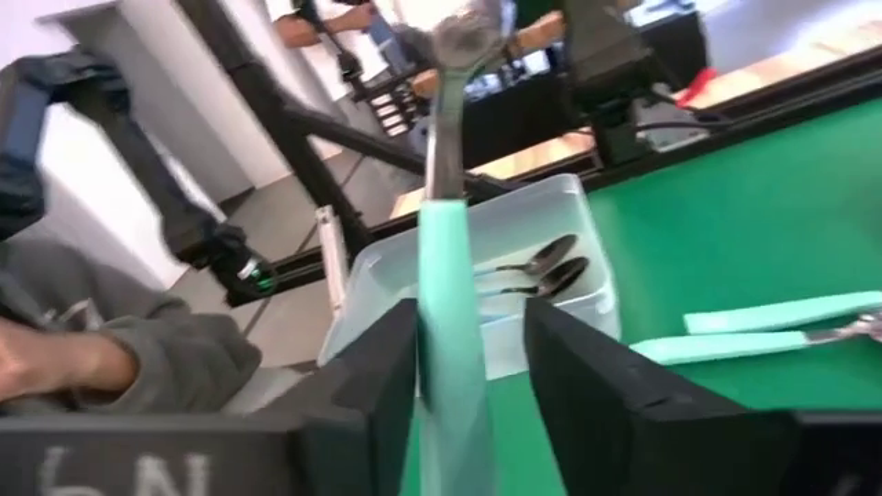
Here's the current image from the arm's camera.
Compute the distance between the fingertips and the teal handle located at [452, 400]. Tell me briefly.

I estimate 0.023 m.

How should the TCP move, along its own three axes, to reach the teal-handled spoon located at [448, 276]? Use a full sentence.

It needs 0.008 m to the left, 0.014 m up and 0.006 m back.

